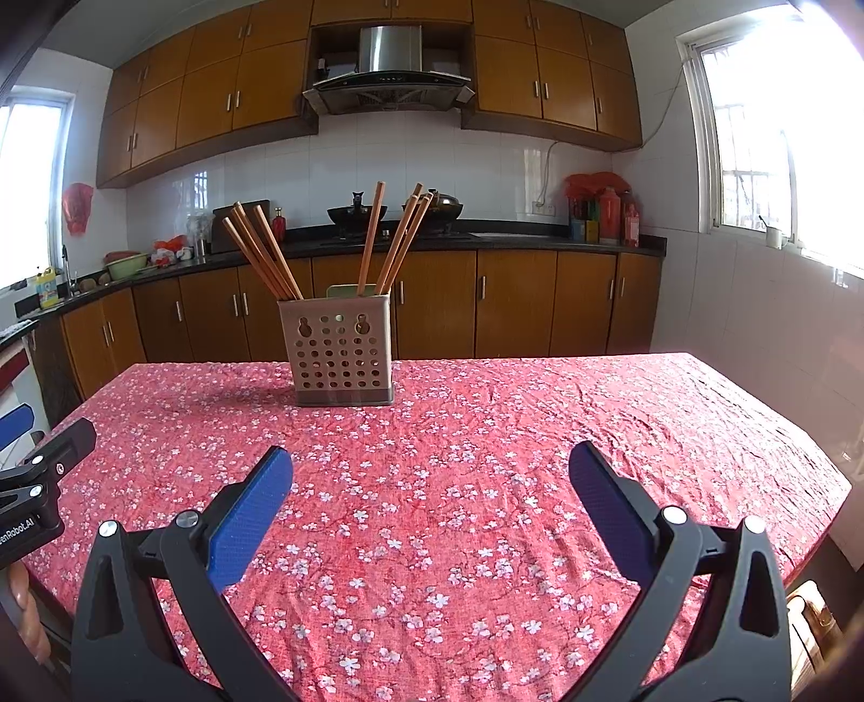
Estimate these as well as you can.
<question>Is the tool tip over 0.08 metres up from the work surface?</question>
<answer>Yes</answer>
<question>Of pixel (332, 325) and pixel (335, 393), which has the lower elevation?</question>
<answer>pixel (335, 393)</answer>
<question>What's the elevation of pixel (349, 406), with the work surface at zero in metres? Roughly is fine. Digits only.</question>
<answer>0.00</answer>
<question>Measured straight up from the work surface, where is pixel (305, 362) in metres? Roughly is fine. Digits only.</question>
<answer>0.06</answer>
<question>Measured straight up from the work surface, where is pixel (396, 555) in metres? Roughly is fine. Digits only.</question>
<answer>0.00</answer>
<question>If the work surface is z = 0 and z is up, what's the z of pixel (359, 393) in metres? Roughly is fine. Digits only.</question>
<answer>0.02</answer>
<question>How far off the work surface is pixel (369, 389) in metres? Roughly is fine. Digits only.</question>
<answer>0.02</answer>
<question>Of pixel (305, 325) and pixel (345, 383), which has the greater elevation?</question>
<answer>pixel (305, 325)</answer>
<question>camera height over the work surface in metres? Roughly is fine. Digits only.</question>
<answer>0.22</answer>
